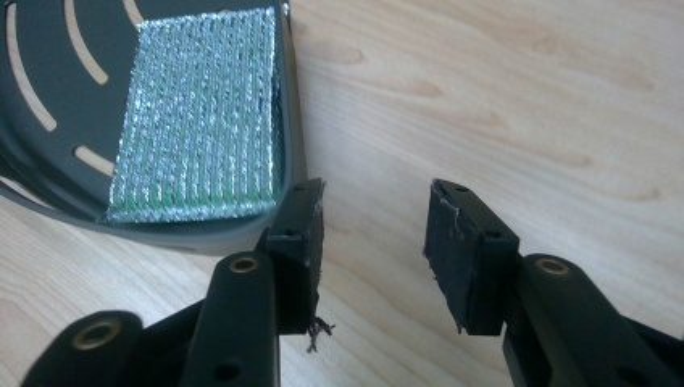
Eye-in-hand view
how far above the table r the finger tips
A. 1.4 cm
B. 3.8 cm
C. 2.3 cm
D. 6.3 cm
D. 6.3 cm
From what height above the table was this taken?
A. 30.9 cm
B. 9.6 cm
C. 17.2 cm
C. 17.2 cm
